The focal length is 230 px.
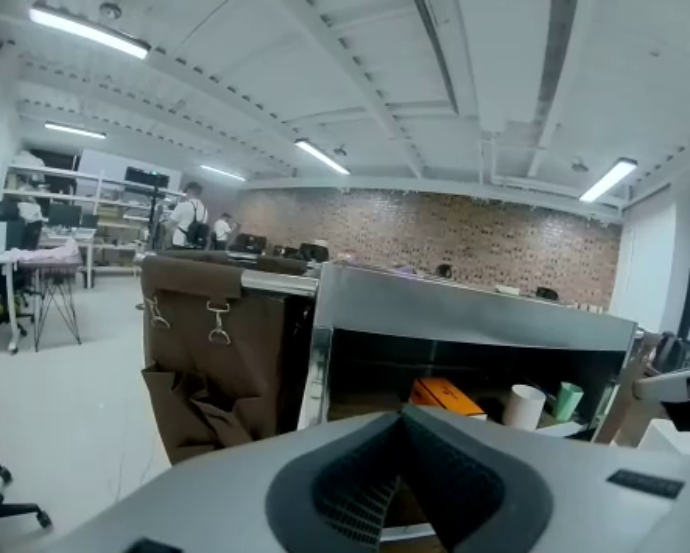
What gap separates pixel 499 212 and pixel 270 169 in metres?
4.347

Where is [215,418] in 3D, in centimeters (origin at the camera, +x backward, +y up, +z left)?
(-31.4, -20.8, 20.6)

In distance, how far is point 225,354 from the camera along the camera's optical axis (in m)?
0.314

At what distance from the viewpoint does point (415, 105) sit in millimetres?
2224

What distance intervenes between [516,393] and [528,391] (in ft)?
0.162

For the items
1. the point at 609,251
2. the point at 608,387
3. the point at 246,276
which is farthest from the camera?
the point at 609,251

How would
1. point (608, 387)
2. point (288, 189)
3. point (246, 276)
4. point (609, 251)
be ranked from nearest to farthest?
point (246, 276), point (608, 387), point (609, 251), point (288, 189)

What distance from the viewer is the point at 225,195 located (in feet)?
17.222

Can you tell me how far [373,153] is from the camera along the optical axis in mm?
3579

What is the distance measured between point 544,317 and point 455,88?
86.54 inches

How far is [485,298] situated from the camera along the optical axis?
284 millimetres

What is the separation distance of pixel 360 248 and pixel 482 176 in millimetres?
2297

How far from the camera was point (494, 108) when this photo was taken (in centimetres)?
146.7

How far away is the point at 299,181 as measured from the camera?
15.596 ft

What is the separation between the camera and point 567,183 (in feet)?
7.880

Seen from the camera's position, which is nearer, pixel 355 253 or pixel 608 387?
pixel 608 387

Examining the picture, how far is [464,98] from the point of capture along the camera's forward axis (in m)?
1.657

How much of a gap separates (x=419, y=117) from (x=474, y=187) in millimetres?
1582

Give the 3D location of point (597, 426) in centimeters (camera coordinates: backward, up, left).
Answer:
(-32.3, -39.9, -65.1)

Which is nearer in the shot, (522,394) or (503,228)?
(522,394)

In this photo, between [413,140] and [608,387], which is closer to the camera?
[608,387]

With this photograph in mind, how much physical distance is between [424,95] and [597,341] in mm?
2662

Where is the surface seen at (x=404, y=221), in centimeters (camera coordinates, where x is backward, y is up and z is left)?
(-384.9, 93.9, -97.6)
